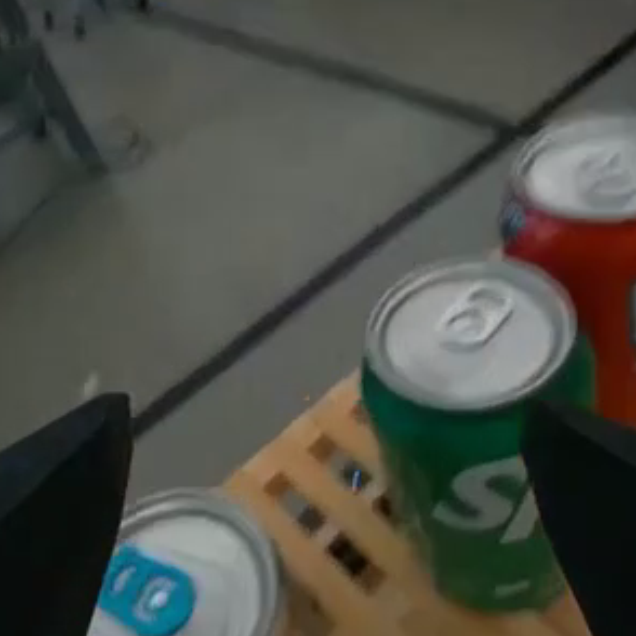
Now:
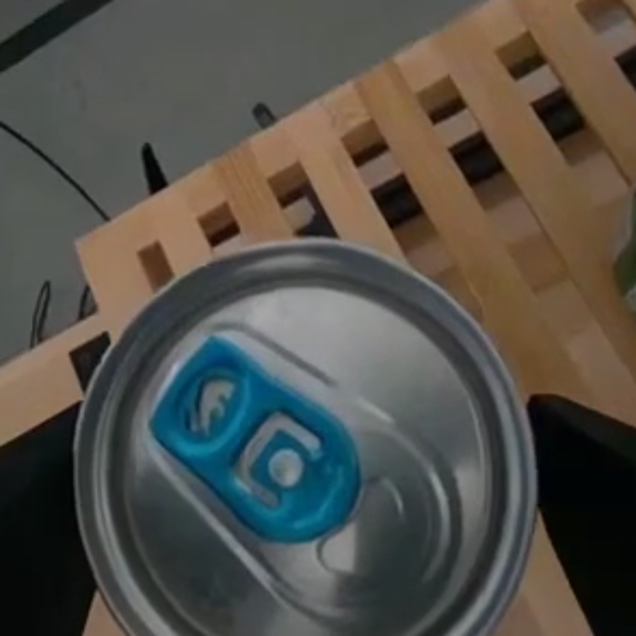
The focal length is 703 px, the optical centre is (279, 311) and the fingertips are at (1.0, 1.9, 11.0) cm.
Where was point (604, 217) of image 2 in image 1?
[413, 550]
